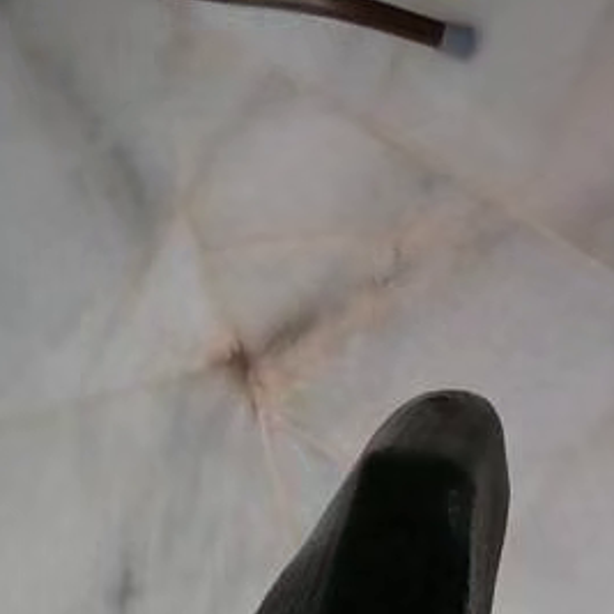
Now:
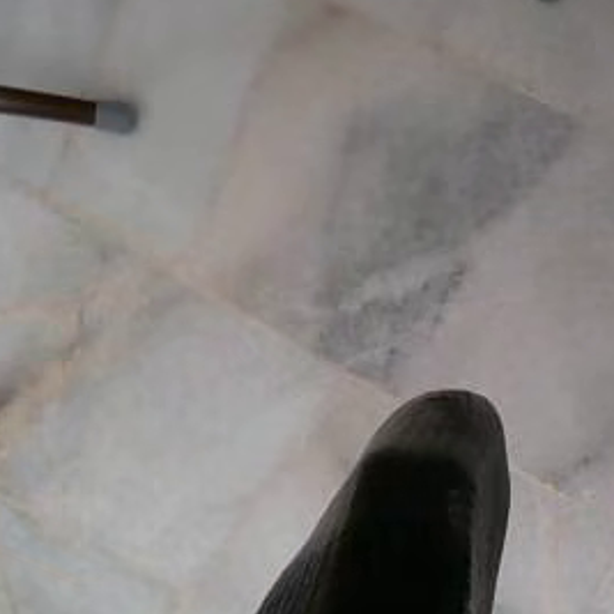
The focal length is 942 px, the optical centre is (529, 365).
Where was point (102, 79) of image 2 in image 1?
[439, 2]
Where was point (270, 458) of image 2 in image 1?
[602, 406]
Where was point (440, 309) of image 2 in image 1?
out of view
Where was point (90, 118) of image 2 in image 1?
[436, 36]
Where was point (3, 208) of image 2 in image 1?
[317, 130]
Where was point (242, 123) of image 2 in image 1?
[590, 56]
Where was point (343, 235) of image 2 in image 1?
out of view
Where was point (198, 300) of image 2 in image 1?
[531, 235]
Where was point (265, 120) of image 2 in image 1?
out of view
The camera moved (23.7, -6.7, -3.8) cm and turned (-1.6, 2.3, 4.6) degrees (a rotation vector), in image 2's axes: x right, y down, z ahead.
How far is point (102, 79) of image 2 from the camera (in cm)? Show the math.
Match in image 1: (439, 2)
Lens distortion: small
Corrected for the turn = (439, 2) rotated by (1.6, -2.3, -4.6) degrees = (369, -20)
Shift in x = 369 − 102 = 267 px
Pixels from centre = 369 − 529 = -160 px
Depth = (focal length × move right − pixels from centre × move ahead) ÷ shift = (942 × 23.7 − (-160) × (-3.8)) ÷ 267 = (22325.4 − 608) ÷ 267 = 21717.4 ÷ 267 = 81.3 cm
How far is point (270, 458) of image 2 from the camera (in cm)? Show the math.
Match in image 1: (602, 406)
Lens distortion: small
Corrected for the turn = (602, 406) rotated by (1.6, -2.3, -4.6) degrees = (566, 375)
Shift in x = 566 − 270 = 296 px
Pixels from centre = 566 − 529 = 37 px
Depth = (focal length × move right − pixels from centre × move ahead) ÷ shift = (942 × 23.7 − 37 × (-3.8)) ÷ 296 = (22325.4 − (-140.6)) ÷ 296 = 22466 ÷ 296 = 75.9 cm
